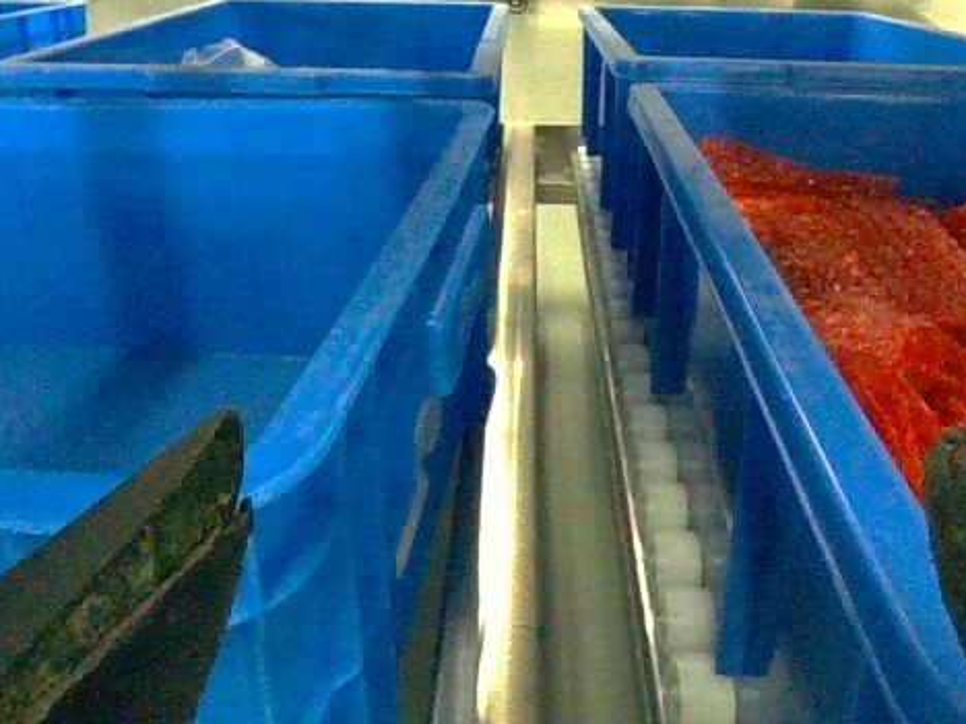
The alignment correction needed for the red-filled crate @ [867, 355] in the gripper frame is 138 millimeters to the right and 146 millimeters down.
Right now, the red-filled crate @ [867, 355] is 288 millimeters from the gripper tips.
